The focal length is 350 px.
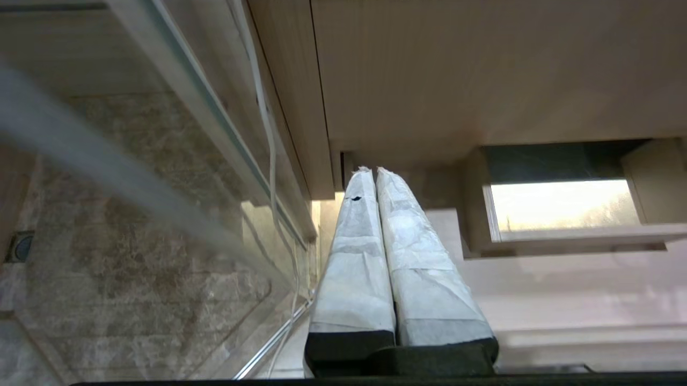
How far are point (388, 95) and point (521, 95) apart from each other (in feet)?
0.63

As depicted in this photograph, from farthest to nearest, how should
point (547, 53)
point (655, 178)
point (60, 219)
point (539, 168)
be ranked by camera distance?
point (60, 219), point (539, 168), point (655, 178), point (547, 53)

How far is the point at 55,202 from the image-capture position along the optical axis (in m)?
1.06

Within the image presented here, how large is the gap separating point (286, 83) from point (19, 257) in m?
1.08

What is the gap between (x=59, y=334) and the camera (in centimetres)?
93.4

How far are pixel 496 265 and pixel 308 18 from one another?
0.62 meters

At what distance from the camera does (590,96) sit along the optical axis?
49.1 cm

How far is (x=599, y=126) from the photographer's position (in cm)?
57.7

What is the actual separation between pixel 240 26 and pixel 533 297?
2.397 feet

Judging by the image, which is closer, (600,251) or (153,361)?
(600,251)

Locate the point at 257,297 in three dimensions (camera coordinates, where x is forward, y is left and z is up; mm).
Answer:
(946, 220, -254)

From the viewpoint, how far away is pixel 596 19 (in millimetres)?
356

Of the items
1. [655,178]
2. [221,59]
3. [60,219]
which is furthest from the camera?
[60,219]

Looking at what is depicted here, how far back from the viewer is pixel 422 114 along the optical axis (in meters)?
0.52

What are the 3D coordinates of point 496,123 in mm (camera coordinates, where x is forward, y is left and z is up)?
(554, -258, 133)

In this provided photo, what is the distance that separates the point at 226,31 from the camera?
0.30m

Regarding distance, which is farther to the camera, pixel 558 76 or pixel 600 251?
pixel 600 251

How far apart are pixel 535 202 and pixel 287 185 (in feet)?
1.91

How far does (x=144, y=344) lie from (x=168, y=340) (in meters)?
0.07

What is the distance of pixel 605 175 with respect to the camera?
820 millimetres

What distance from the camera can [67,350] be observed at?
0.92 m

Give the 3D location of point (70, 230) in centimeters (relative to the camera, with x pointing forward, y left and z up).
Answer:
(102.7, 79.3, -7.5)

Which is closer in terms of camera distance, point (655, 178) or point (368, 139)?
point (368, 139)
